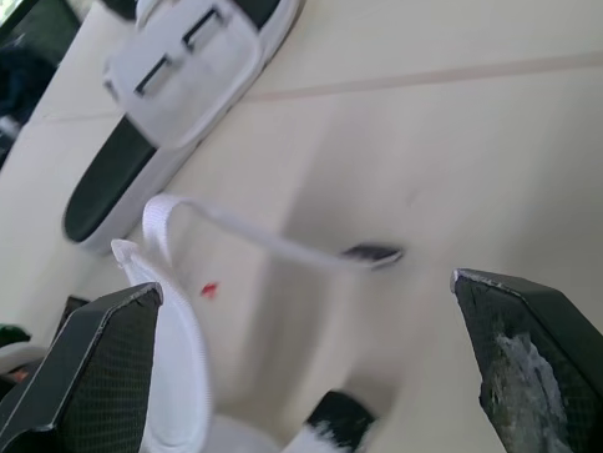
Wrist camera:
(1) Compared with the spot at <239, 318>, is the spot at <239, 43> farther from the camera?
Solution: Yes.
(2) Is the spot at <21, 372> more than 20 in from where the picture was taken?
Solution: No.
(3) The spot at <424, 77> vs the spot at <381, 401>: is the first one nearer the camera?
Solution: No.
(4) is the spot at <351, 100> behind the spot at <332, 220> depth-wise
Solution: Yes.
(5) Between the spot at <21, 372> and the spot at <424, 77>, what's the distance?
Solution: The direct distance between the spot at <21, 372> and the spot at <424, 77> works out to 10.1 in.
